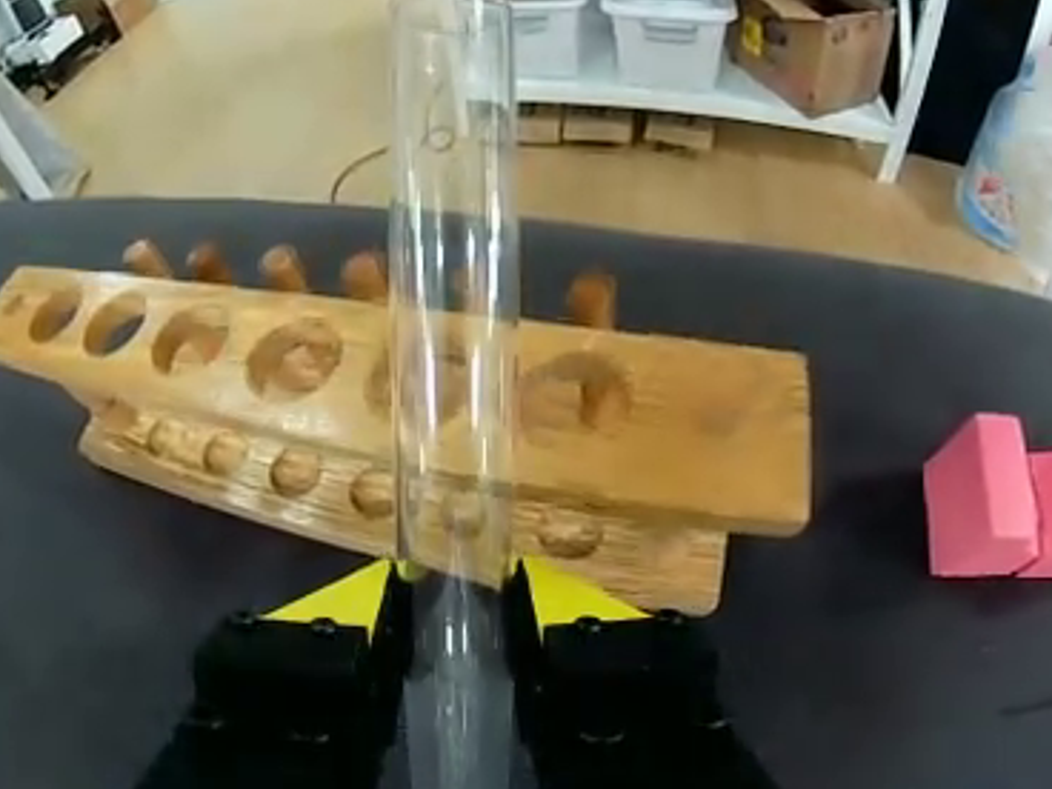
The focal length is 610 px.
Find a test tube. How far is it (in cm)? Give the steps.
Pixel: (450, 35)
Edge pixels: (395, 454), (513, 454)
Size in the image = 513 - 395 = 118 px
Physical size ≈ 2.0 cm
Distance = focal length * physical size / size in the image = 610 * 2.0 / 118 = 10.3 cm
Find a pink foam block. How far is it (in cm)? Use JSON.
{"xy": [979, 478], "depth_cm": 12.9}
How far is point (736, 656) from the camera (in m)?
0.148
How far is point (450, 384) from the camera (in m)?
0.100
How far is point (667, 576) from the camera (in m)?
0.153
